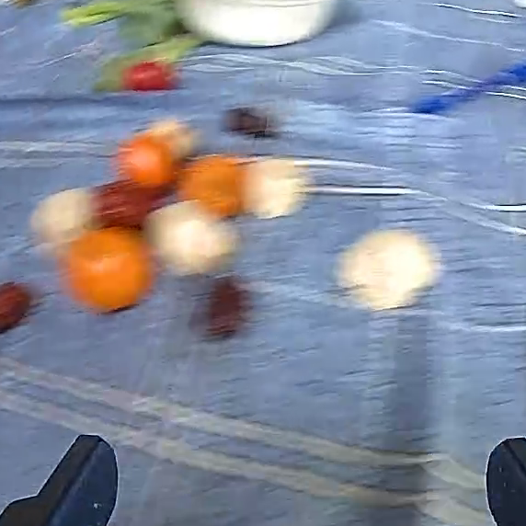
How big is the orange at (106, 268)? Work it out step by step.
Actual size ≈ 3.6 cm
Endpoints: (98, 228), (116, 310)
Apparent size = sqrt((116 - 98)^2 + (310 - 228)^2) = 84 px
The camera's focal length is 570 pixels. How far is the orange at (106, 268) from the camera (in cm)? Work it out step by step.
Depth = focal length * actual size / apparent size = 570 * 3.6 / 84 = 24.4 cm
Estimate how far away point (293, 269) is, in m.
0.257
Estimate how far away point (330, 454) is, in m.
0.197
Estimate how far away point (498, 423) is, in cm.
20.2
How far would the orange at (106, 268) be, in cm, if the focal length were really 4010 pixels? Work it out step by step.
Depth = focal length * actual size / apparent size = 4010 * 3.6 / 84 = 171.9 cm
